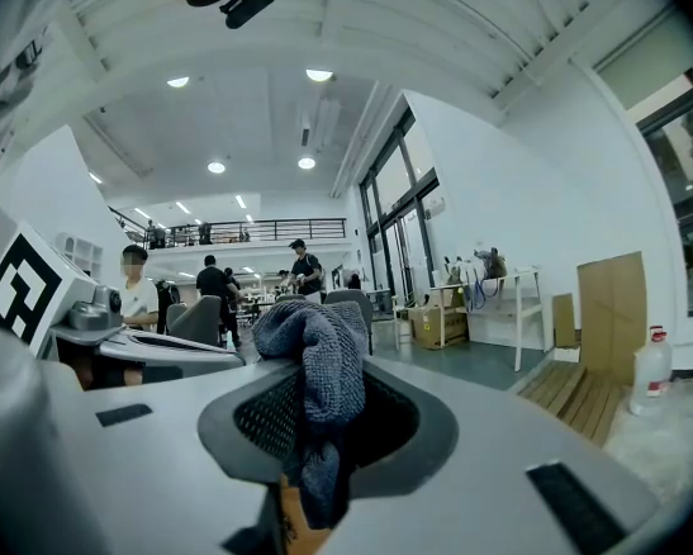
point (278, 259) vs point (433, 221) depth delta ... 2.45 m
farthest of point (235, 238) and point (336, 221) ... point (336, 221)
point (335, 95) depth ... 3.20 m
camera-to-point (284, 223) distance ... 5.83 m
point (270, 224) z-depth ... 5.71 m
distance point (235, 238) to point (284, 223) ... 1.67 m
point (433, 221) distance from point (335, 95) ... 3.54 m
